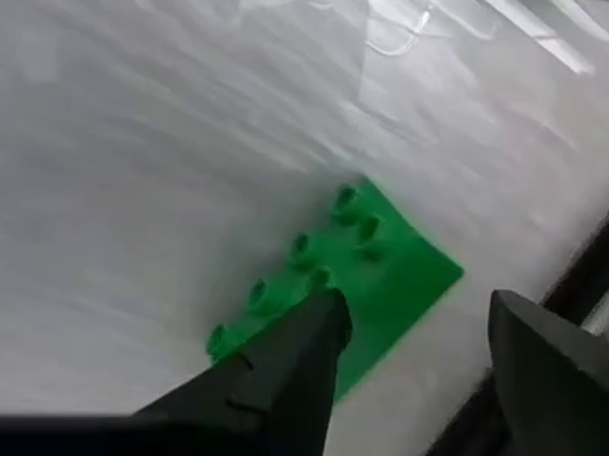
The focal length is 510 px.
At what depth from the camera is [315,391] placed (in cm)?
8.0

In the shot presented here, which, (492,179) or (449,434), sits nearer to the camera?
(492,179)

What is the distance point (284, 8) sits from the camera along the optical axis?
0.353 feet

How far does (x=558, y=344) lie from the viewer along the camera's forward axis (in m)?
0.075

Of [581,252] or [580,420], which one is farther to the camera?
[581,252]

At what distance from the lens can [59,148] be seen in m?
0.112

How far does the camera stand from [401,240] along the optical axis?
4.23 inches

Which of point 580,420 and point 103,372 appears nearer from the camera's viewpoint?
point 580,420

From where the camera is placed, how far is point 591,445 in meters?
0.067

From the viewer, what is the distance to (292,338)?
0.079 meters

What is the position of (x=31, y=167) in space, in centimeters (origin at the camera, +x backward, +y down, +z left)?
(-11.3, -1.3, 5.6)

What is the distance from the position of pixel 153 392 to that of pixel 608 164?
155 mm

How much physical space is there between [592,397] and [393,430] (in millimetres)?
135

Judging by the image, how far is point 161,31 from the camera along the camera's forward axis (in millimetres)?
105

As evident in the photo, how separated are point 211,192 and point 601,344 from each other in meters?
0.089

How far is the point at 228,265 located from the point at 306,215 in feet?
0.079

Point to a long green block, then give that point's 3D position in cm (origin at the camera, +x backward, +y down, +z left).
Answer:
[388, 287], at (-10.8, 1.3, -1.8)

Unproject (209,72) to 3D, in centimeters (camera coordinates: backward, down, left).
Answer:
(-11.1, -3.3, 2.0)
